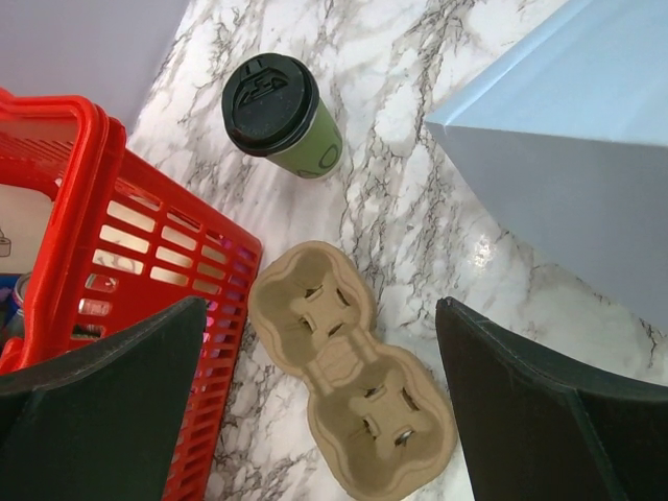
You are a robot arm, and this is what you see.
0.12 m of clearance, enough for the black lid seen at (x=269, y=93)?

Yes

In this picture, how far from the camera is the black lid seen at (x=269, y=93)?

I'd estimate 0.342 m.

